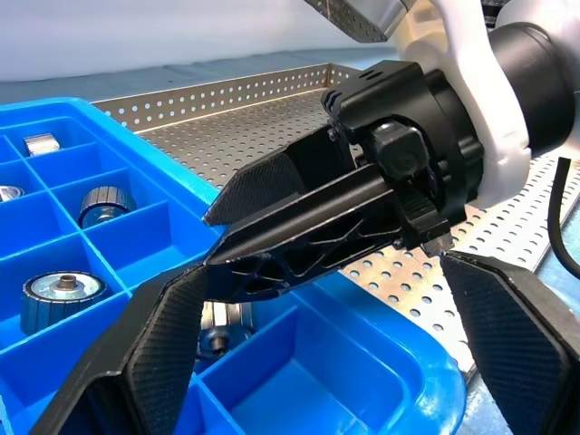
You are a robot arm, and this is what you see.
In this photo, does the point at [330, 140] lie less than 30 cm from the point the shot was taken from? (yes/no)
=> Yes
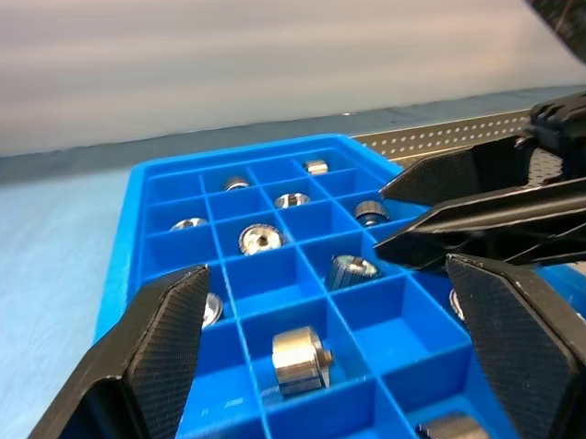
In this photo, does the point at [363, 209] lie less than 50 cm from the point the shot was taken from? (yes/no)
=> Yes
